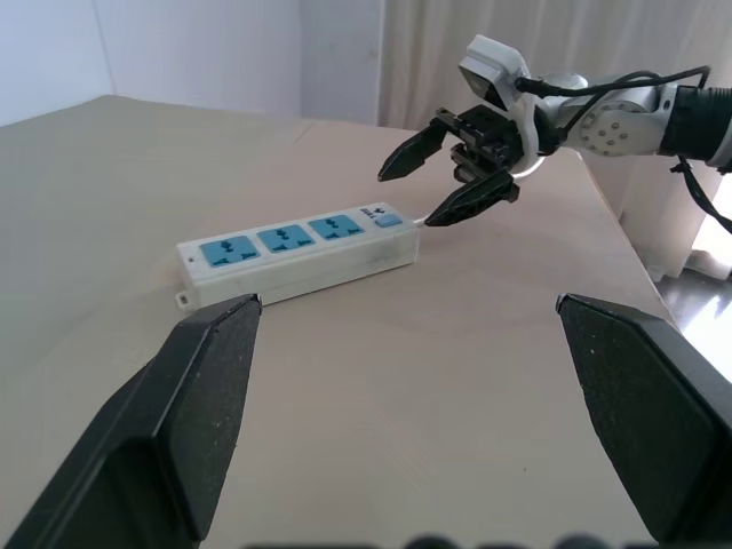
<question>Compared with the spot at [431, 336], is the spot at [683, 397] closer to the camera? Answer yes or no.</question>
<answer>yes</answer>
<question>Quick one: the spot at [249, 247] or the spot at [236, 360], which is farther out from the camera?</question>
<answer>spot at [249, 247]</answer>
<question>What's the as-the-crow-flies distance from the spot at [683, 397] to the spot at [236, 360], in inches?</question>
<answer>2.9</answer>
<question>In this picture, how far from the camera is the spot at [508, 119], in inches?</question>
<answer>14.2</answer>
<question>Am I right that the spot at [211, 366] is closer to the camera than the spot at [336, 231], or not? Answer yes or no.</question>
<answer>yes</answer>
